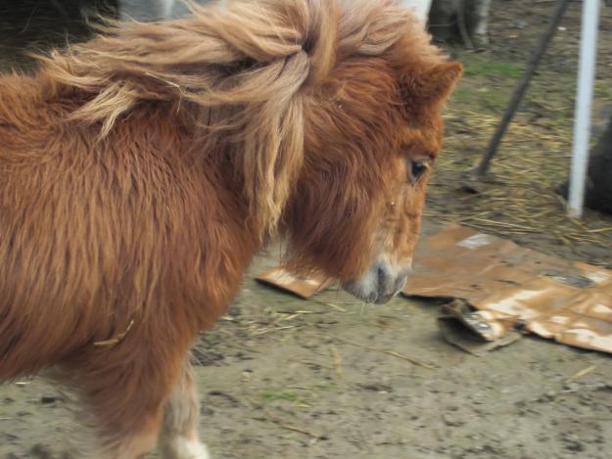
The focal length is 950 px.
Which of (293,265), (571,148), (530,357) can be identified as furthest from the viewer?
(571,148)

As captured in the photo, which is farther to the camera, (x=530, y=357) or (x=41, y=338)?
(x=530, y=357)

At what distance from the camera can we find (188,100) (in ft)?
8.71

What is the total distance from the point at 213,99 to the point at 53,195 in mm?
507

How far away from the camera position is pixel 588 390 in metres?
3.80

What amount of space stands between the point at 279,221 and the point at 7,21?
17.4ft

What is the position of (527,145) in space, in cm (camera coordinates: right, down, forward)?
(144, -55, 617)

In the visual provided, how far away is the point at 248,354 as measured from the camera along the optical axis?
395 cm

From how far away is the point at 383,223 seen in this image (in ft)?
9.70

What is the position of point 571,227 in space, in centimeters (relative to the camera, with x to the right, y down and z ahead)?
(145, -1, 517)

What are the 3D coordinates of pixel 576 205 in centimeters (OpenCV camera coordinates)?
(150, -14, 526)

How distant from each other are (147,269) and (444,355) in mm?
1824

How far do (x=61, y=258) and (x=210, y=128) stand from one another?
1.78ft

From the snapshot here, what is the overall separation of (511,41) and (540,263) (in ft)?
12.7

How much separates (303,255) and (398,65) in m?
0.66

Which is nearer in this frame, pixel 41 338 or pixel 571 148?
pixel 41 338

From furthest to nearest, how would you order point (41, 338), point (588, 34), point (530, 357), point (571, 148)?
point (571, 148), point (588, 34), point (530, 357), point (41, 338)

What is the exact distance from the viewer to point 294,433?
3.46 metres

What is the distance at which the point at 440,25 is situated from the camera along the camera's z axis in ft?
25.4

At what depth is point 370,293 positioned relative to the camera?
3.07m

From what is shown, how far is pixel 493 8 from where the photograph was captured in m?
9.04

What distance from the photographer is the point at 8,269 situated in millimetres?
2381

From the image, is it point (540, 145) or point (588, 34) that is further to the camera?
point (540, 145)
